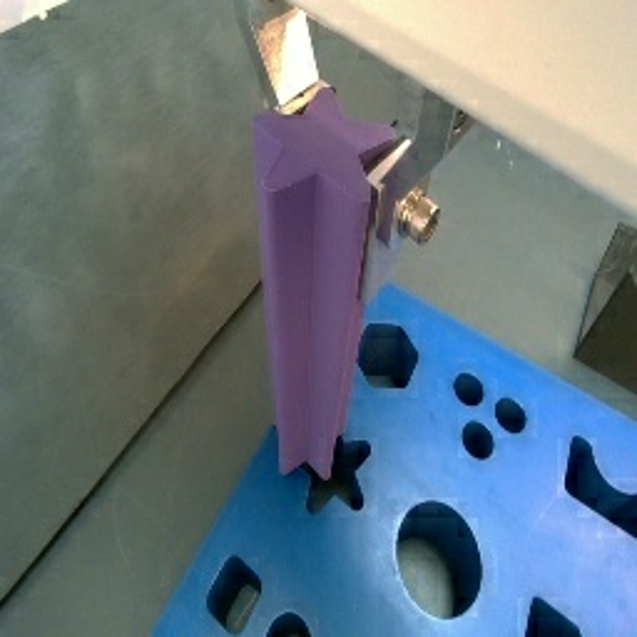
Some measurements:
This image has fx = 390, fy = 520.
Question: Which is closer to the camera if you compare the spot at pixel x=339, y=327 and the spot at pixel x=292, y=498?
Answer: The spot at pixel x=339, y=327.

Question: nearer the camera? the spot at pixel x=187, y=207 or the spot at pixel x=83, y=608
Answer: The spot at pixel x=83, y=608.

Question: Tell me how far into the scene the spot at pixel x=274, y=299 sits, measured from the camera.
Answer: 0.130 m.

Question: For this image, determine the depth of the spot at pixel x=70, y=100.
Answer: 0.259 m.

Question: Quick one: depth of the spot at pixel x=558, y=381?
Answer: 0.245 m.

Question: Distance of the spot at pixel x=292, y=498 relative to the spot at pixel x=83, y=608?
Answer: 0.143 m.

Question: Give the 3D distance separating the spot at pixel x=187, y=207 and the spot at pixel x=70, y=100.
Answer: 0.093 m.

